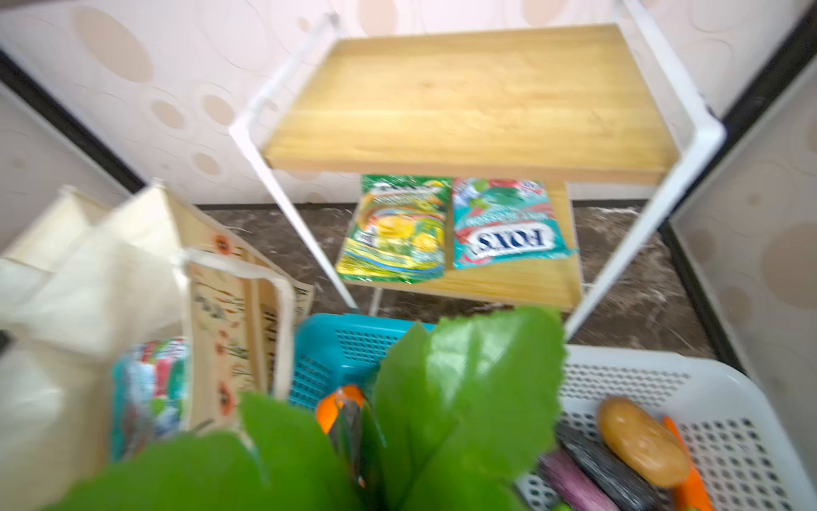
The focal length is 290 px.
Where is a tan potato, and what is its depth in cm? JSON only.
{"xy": [636, 437], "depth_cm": 32.0}
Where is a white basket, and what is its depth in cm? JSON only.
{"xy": [727, 426], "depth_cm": 30.7}
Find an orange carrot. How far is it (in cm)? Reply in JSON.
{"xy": [690, 495], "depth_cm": 30.5}
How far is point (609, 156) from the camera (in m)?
0.178
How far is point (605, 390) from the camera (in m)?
0.361
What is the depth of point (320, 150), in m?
0.219
